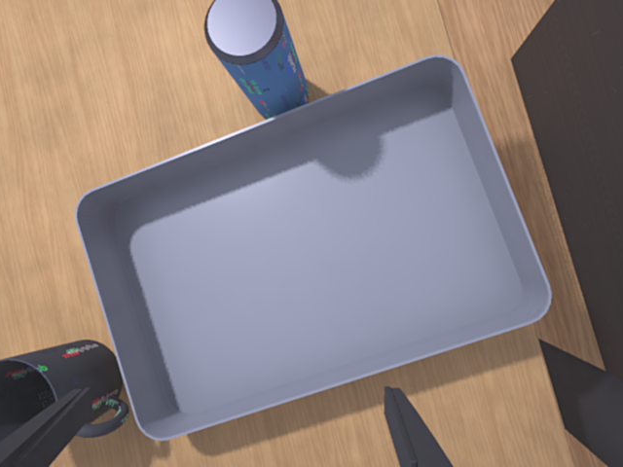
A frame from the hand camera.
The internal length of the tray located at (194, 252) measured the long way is 335 millimeters.
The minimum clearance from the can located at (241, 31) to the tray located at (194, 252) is 11 millimeters.
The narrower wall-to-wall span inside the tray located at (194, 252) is 213 millimeters.
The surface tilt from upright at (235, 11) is 90°.
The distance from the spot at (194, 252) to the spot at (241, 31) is 210 millimeters.
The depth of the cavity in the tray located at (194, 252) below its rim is 55 millimeters.
